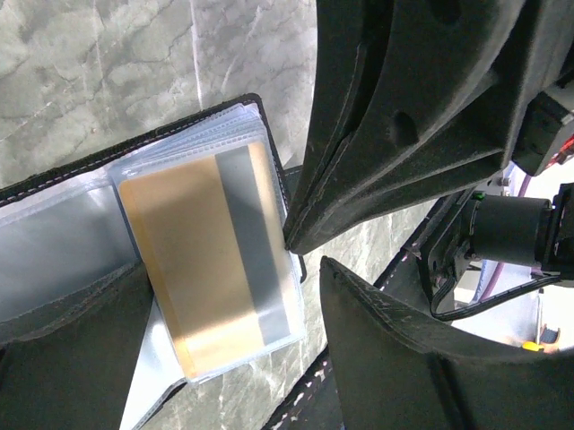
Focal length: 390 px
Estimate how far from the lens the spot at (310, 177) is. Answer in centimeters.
12.8

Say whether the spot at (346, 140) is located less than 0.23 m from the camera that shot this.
Yes.

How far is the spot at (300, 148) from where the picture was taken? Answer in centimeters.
21.1

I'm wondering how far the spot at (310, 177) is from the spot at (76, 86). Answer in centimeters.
8.4

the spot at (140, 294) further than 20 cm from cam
No.

